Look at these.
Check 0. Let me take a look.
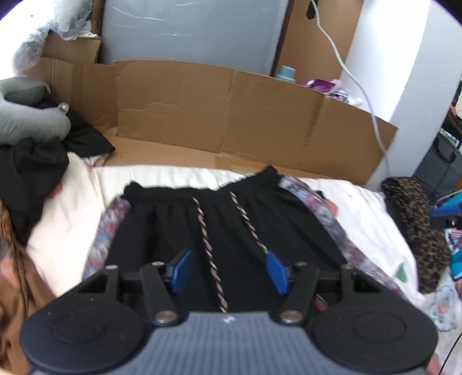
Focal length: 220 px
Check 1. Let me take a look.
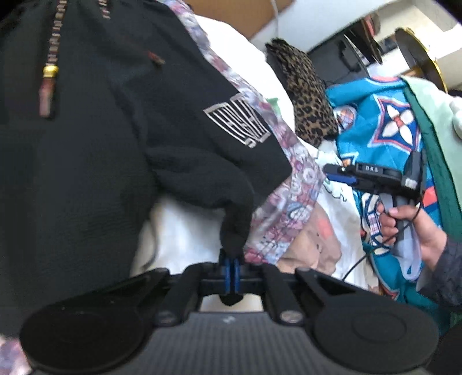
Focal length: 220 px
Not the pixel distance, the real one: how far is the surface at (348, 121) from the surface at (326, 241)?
approximately 0.40m
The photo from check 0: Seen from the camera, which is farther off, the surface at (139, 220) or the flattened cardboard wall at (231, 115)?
the flattened cardboard wall at (231, 115)
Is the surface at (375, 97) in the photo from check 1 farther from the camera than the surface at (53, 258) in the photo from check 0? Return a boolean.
true
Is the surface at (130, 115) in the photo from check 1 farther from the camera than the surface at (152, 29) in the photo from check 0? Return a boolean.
false
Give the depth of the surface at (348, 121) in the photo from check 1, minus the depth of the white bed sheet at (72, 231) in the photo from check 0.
0.23m
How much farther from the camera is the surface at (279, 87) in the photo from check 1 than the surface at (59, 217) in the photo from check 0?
0.11m
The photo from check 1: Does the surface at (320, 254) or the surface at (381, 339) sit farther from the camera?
the surface at (320, 254)
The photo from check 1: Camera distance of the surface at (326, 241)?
approximately 0.30m
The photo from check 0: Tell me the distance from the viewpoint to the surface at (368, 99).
approximately 0.49m
